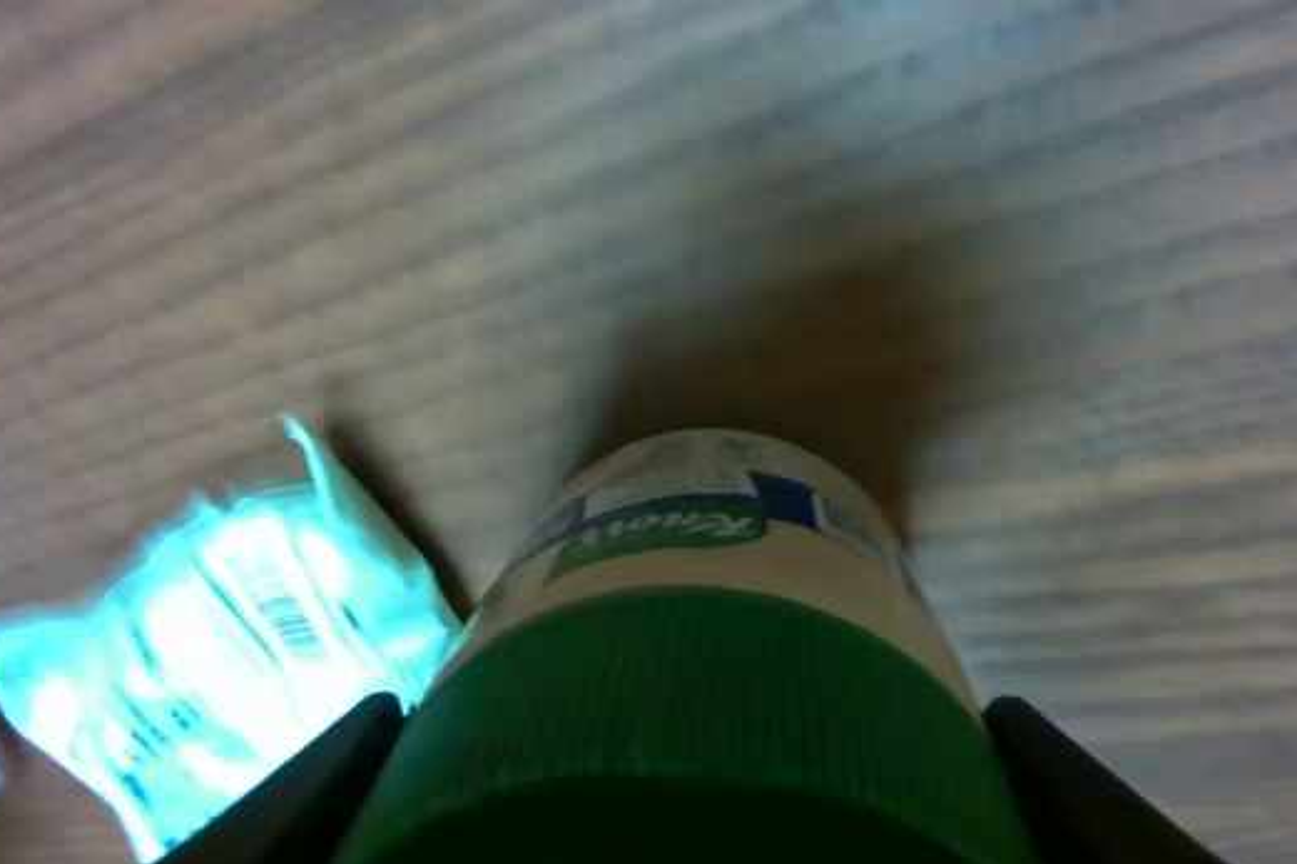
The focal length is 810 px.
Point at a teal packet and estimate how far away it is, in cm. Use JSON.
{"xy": [170, 683], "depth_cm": 13.9}
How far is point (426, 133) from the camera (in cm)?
13.1
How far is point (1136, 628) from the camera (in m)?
0.138
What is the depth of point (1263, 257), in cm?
11.9
